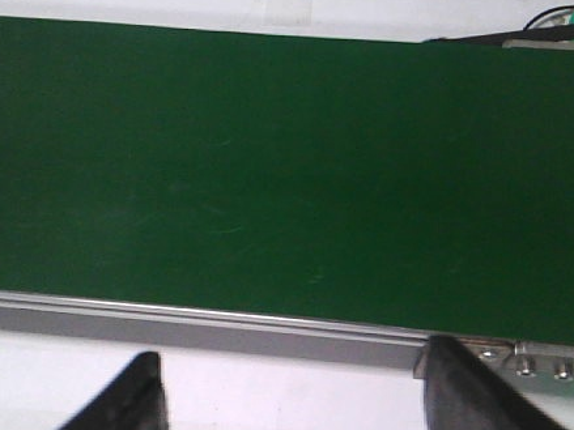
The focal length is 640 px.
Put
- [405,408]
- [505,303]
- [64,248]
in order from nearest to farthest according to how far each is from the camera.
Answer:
[505,303]
[64,248]
[405,408]

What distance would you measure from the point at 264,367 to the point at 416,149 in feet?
0.433

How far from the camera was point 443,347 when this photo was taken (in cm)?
10.9

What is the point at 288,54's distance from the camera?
1.054 ft

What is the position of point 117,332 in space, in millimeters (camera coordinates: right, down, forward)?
(-89, 62, 339)

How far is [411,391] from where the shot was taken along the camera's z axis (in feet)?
1.030

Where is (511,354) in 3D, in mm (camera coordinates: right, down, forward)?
(91, 56, 257)

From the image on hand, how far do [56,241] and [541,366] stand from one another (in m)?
0.212

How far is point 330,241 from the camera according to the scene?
278 mm

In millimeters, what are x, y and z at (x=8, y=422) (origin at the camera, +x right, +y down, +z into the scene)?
(-138, 103, 322)

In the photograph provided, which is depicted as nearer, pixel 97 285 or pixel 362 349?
pixel 97 285

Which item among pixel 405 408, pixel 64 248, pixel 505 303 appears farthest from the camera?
pixel 405 408

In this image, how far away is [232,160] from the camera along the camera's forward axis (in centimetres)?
29.8

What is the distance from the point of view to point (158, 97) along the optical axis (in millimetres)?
314

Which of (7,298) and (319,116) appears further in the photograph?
(319,116)

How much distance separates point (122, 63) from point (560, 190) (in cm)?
21.7

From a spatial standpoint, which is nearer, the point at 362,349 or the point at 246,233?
the point at 246,233

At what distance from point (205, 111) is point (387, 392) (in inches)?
6.43

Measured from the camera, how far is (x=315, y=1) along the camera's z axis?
0.423 m

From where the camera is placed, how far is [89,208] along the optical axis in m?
0.291

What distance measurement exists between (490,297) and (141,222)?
15.4cm

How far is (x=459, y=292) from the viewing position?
0.265 m

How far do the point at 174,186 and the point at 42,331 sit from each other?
0.118 metres
